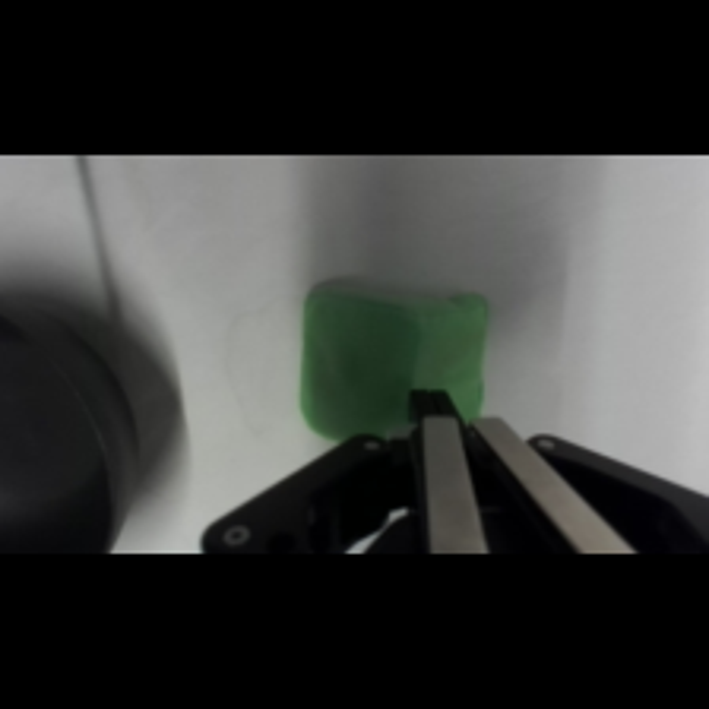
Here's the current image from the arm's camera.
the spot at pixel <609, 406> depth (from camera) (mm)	217
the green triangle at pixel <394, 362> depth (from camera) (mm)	178
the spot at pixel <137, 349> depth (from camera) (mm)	207
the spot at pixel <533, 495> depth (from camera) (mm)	83
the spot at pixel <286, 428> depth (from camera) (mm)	217
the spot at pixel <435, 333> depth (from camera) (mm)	175
